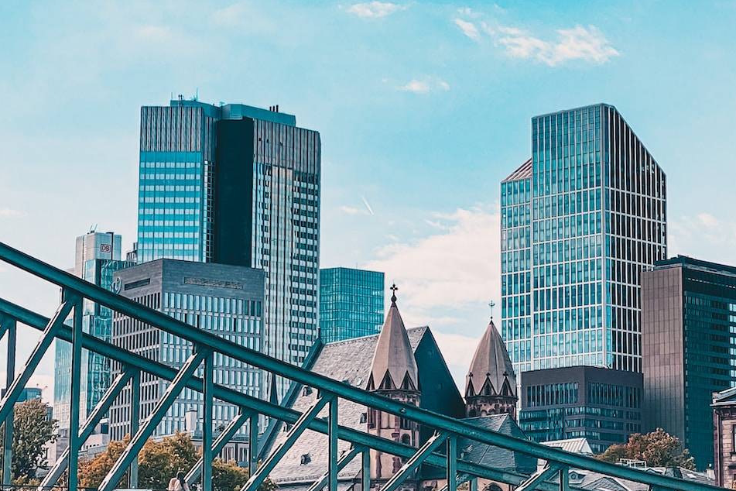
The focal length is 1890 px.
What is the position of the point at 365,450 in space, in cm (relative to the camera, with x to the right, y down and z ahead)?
(-8, 761, 7046)

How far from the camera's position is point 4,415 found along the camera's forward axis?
54283mm

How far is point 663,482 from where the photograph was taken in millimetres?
61598

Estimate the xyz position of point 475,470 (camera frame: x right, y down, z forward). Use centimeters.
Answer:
(373, 780, 6564)

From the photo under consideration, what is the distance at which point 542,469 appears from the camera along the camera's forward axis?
62.4 m

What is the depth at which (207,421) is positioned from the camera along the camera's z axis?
54.7m

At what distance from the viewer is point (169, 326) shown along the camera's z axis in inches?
2297

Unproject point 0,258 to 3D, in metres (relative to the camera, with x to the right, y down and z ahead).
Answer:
(-10.68, 0.37, 55.46)

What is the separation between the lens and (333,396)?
58.5 meters

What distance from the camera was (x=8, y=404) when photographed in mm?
53994

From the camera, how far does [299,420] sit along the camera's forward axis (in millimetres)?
59514

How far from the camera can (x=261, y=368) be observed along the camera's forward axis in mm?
57852
